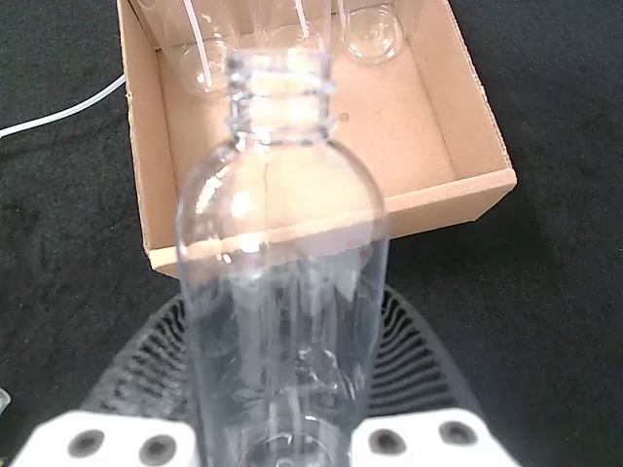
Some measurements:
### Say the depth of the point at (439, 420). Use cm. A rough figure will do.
8 centimetres

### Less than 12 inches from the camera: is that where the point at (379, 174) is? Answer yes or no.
yes

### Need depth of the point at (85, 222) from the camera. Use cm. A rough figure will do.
23 centimetres

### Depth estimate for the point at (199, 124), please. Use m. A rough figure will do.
0.25 metres

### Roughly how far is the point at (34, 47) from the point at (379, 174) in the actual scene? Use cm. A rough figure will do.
22 centimetres

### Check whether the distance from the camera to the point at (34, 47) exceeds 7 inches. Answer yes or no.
yes

